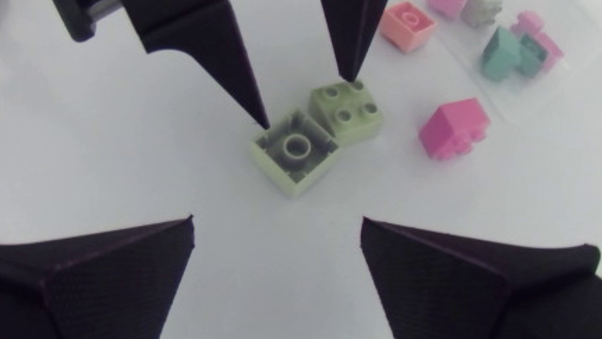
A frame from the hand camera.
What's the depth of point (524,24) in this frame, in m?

approx. 0.224 m

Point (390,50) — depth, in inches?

approx. 8.6 in

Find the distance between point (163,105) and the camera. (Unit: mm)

approx. 180 mm

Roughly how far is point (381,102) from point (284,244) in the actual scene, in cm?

approx. 10.8 cm

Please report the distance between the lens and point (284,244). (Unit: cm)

approx. 15.4 cm

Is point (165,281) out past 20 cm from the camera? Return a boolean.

false

